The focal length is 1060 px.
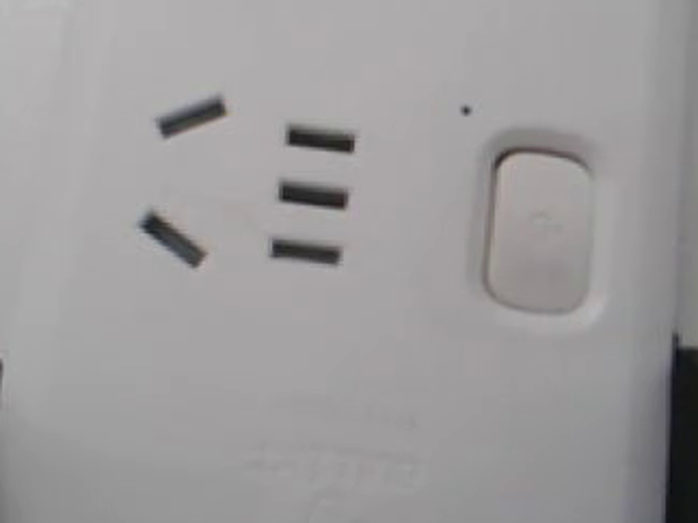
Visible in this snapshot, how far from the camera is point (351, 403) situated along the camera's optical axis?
106 mm

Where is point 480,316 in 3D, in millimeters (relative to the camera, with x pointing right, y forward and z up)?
(13, 109, -6)

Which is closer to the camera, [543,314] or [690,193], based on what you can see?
[543,314]

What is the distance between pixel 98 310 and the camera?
10.6 centimetres

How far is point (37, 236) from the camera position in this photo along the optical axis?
0.108 m

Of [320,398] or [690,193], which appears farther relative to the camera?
[690,193]

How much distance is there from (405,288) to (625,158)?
0.092 feet

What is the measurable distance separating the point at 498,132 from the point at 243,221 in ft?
0.094

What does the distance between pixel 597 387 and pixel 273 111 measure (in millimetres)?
44

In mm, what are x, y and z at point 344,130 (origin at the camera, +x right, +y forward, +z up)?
(0, 111, 14)

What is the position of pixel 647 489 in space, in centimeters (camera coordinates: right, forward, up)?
(3.0, 11.0, -2.3)

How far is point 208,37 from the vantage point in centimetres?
11.1

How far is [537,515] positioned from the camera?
10.7 cm

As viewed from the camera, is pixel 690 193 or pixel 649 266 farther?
pixel 690 193

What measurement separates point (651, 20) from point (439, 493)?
0.056 metres

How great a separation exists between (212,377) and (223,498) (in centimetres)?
1.1

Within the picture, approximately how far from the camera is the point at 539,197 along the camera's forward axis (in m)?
0.113

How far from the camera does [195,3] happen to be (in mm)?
112

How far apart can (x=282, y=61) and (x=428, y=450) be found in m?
0.043

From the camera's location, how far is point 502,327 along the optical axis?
0.109m

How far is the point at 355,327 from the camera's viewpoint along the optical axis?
0.108 m
